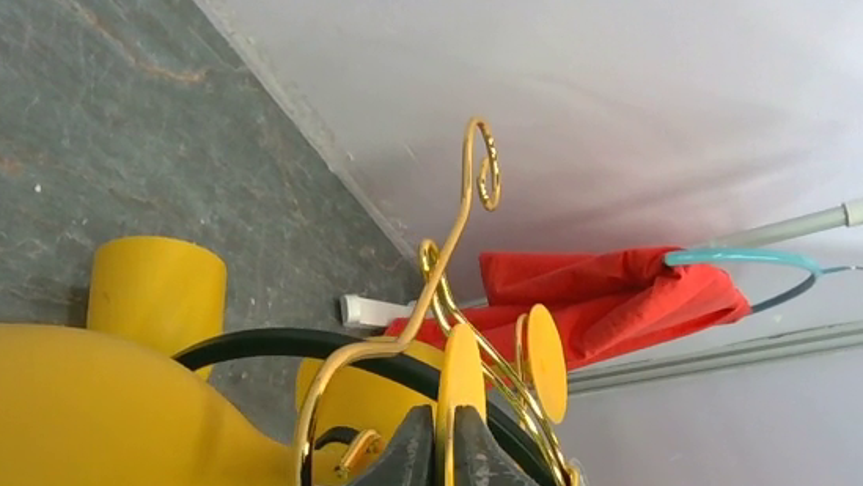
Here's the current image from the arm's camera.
(1) From the jaws, how far left or right is the red cloth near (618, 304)?
Solution: From here, 15.6 cm right.
(2) Please tell me the depth of the red cloth as seen from the camera.
Solution: The depth is 55.7 cm.
